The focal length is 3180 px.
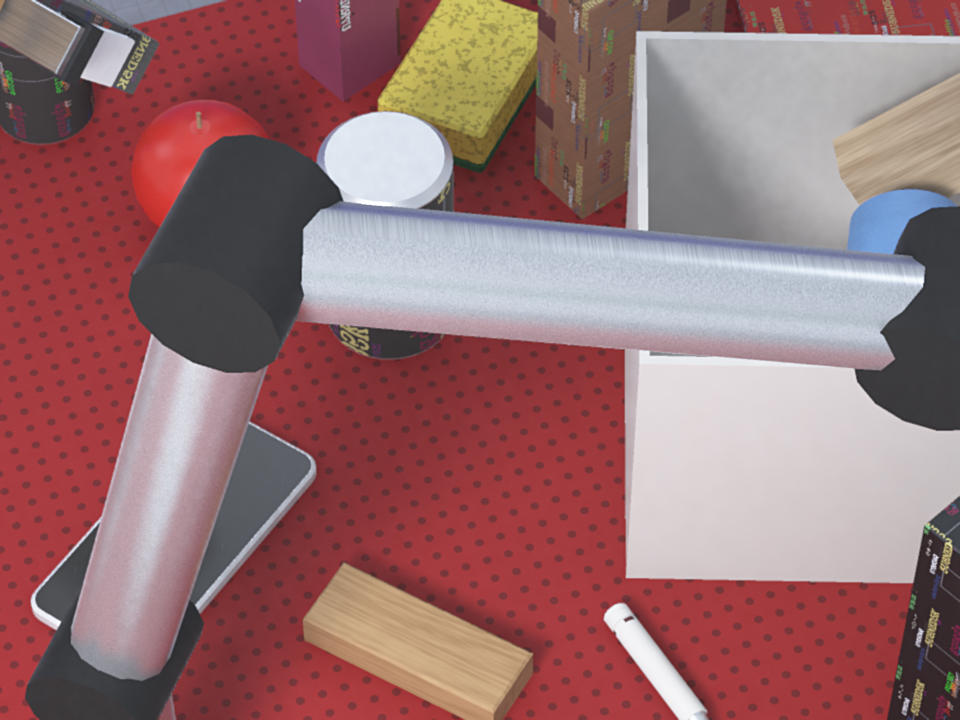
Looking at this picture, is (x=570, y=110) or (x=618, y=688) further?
(x=570, y=110)

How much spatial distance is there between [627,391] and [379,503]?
0.438 feet

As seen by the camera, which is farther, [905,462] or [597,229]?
[905,462]

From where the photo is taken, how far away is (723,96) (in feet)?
5.083

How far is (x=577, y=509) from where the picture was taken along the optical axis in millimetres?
1559

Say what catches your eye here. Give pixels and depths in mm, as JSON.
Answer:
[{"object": "block", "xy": [417, 646], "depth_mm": 1486}]

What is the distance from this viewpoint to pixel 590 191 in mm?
1657

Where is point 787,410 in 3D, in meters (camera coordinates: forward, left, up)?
(1.424, -0.138, -0.023)

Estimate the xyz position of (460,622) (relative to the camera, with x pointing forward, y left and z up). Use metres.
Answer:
(1.494, 0.009, -0.123)

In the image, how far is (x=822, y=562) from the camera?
1.520 metres

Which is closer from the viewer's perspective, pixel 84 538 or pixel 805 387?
pixel 805 387

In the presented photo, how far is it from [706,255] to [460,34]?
64.2 cm

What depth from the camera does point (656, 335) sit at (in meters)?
1.087

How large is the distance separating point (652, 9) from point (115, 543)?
50.1cm

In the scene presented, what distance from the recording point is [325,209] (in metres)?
1.059

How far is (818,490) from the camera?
4.831 feet

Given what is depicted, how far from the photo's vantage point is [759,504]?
58.37 inches

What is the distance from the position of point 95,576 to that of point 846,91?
0.497 m
